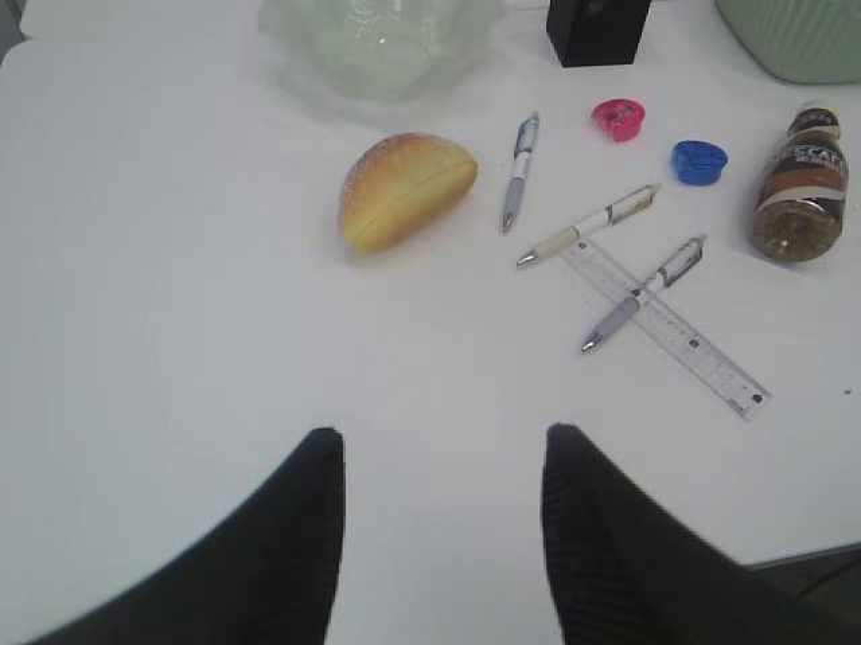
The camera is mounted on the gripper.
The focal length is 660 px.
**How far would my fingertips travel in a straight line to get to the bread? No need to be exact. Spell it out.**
thirty-five centimetres

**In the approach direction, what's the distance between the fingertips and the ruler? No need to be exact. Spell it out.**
thirty centimetres

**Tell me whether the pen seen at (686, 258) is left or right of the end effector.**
right

